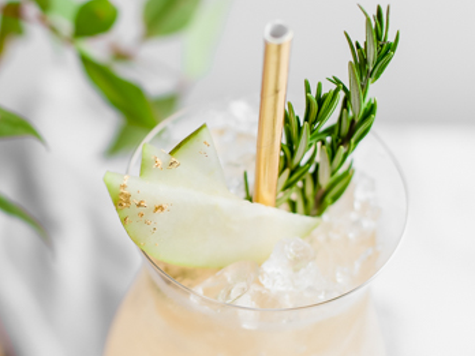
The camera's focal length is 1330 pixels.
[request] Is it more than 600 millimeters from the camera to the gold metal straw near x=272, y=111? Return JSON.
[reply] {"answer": false}
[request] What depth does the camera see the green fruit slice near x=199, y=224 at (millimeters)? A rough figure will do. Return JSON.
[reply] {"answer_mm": 374}
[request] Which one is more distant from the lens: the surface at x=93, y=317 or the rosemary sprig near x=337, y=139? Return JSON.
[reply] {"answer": "surface at x=93, y=317"}
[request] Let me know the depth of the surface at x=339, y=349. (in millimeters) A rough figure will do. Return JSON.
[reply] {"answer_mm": 424}
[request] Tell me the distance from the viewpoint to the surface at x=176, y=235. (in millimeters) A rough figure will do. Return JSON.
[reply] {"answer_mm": 375}
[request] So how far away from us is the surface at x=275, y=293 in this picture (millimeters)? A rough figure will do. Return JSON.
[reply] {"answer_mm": 392}
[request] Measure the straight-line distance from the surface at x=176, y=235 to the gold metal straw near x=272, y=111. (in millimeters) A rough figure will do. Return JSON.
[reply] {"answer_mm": 45}
